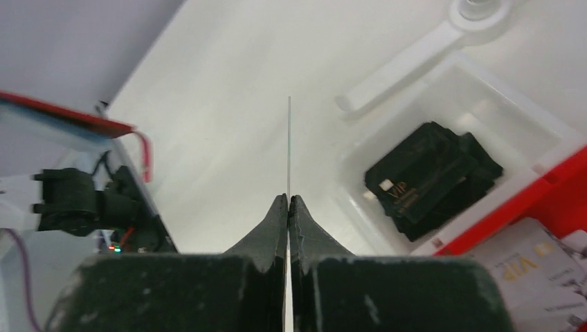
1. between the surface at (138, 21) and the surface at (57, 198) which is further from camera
surface at (138, 21)
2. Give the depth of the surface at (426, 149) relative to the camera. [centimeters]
31.1
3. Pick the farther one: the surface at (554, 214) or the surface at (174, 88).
surface at (174, 88)
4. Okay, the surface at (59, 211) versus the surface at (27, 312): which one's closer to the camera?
surface at (59, 211)
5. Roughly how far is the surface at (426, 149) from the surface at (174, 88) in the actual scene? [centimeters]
45.6
